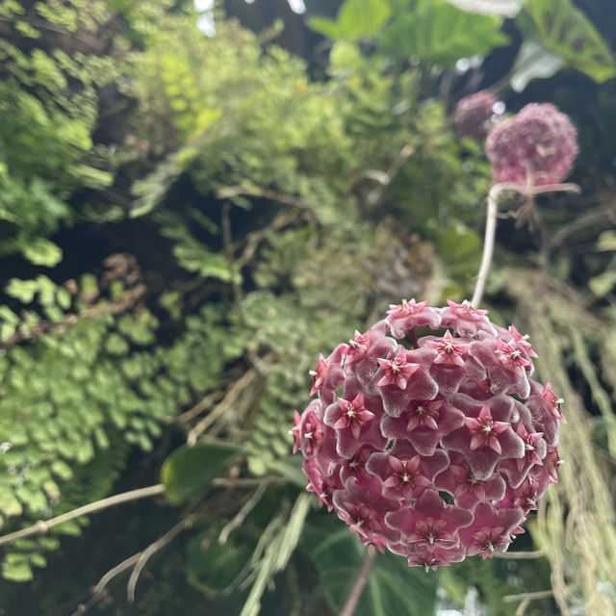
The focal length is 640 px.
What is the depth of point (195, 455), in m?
0.250
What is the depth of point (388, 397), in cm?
16.2
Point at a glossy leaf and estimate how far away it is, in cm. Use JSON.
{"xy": [194, 469], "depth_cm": 25.2}
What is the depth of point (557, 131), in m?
0.272
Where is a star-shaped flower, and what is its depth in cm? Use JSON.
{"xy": [406, 477], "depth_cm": 16.0}
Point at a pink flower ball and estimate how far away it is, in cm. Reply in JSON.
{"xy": [430, 433], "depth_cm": 16.0}
